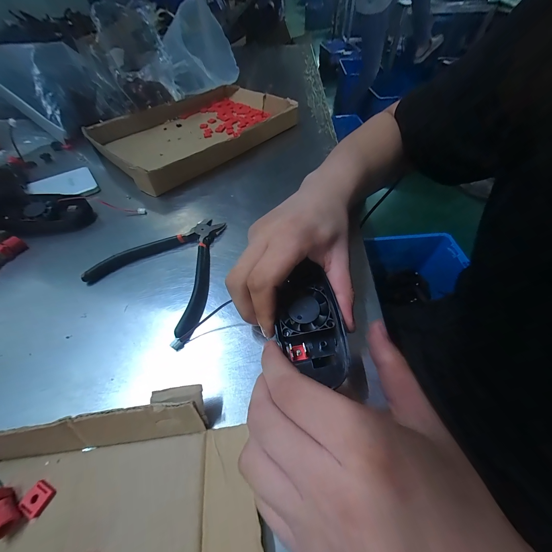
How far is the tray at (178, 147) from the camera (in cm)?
42.6
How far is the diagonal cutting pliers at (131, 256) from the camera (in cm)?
25.3
